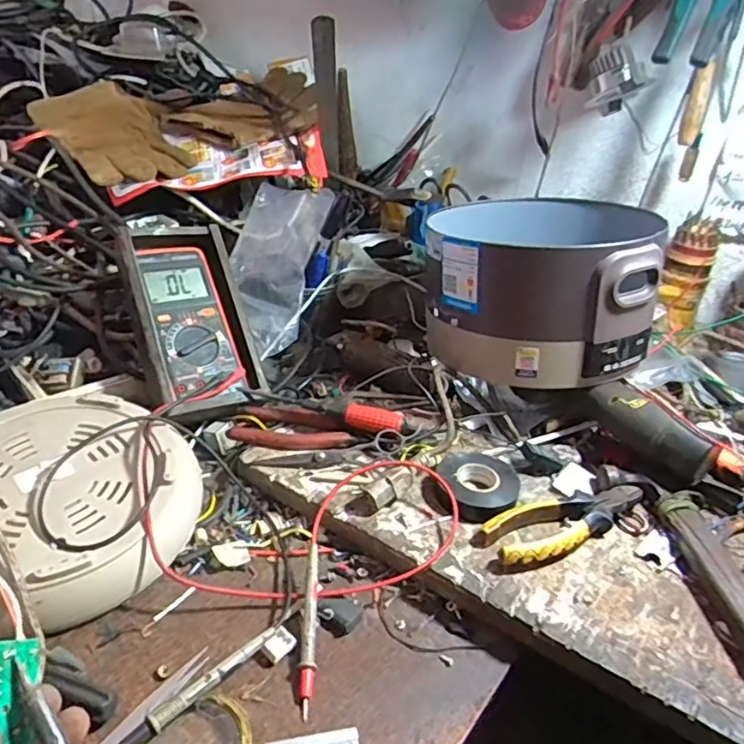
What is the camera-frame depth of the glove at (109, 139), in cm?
79.9
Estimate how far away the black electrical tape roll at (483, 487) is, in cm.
52.5
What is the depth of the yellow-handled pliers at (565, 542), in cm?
50.0
